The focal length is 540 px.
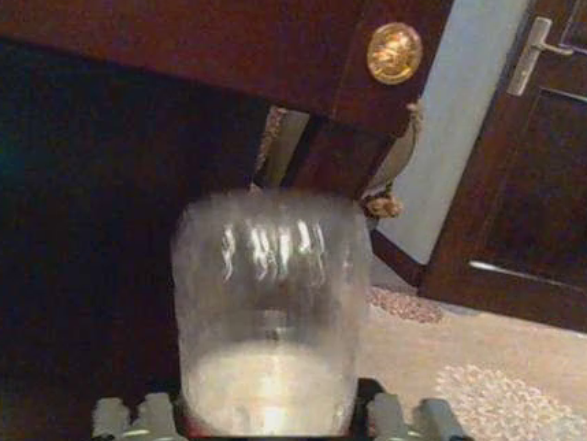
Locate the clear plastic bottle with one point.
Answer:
[272, 311]

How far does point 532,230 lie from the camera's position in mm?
1990

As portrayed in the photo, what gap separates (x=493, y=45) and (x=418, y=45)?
1.70 m

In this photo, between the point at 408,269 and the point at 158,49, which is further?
the point at 408,269

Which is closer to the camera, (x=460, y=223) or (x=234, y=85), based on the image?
(x=234, y=85)

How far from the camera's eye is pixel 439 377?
144.1cm

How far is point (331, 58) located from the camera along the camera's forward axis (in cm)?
39.8

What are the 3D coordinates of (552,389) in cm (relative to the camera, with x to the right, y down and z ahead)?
(73.3, 48.4, 156.2)

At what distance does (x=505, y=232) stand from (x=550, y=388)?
23.69 inches

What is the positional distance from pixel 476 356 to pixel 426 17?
1.42 metres

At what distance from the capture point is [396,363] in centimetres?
144.9

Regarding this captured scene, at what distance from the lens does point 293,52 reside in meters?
0.39

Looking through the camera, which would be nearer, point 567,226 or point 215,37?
point 215,37

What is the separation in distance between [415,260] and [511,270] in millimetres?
337

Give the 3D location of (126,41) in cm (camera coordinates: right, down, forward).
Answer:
(-11.3, -12.0, 36.1)

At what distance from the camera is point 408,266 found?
2131mm

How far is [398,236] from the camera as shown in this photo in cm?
224.6

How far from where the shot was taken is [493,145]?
6.183 feet
